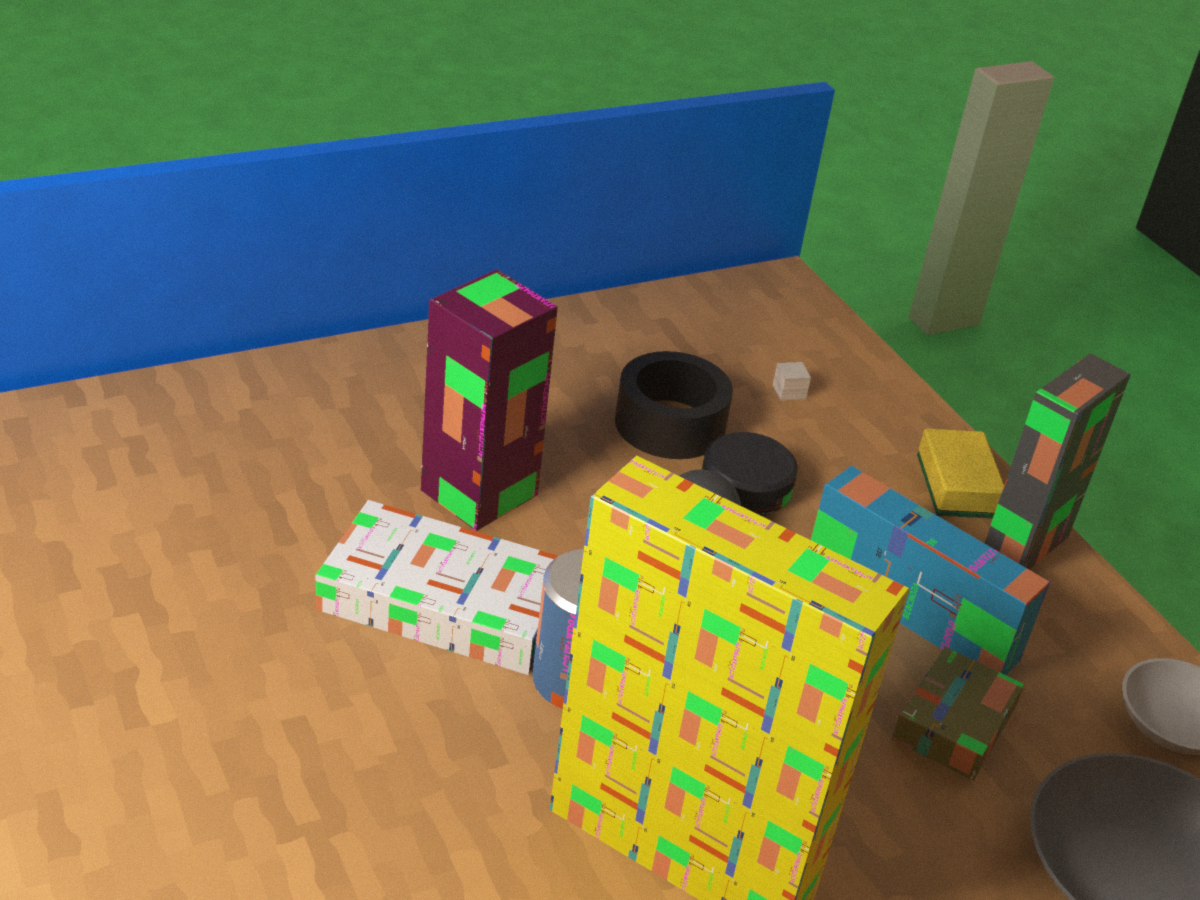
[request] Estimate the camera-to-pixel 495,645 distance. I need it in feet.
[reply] Roughly 4.0 feet
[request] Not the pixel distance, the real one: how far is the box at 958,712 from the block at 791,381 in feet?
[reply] Roughly 1.4 feet
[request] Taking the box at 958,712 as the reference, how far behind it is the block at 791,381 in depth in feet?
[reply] Roughly 1.1 feet
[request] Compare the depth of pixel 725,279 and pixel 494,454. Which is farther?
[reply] Pixel 725,279
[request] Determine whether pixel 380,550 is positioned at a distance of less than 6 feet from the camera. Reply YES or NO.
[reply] YES
